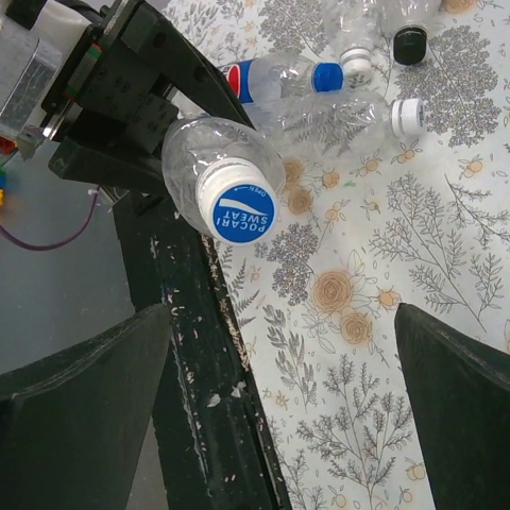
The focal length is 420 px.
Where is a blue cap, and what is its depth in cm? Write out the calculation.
Pixel: (326, 77)
Edges: (312, 77), (342, 77)
Span in pixels = 342 - 312 = 30 px
Physical span ≈ 3.1 cm
Depth = focal length * physical span / span in pixels = 420 * 3.1 / 30 = 43.4 cm
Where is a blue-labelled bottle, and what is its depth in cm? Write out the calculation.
Pixel: (272, 77)
Edges: (278, 53), (286, 97)
Span in pixels = sqrt((286 - 278)^2 + (97 - 53)^2) = 45 px
Physical span ≈ 4.7 cm
Depth = focal length * physical span / span in pixels = 420 * 4.7 / 45 = 43.9 cm
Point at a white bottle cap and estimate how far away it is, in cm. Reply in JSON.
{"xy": [237, 201], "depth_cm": 15.7}
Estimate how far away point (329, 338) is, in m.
0.38
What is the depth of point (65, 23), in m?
0.19
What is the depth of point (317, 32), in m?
0.49
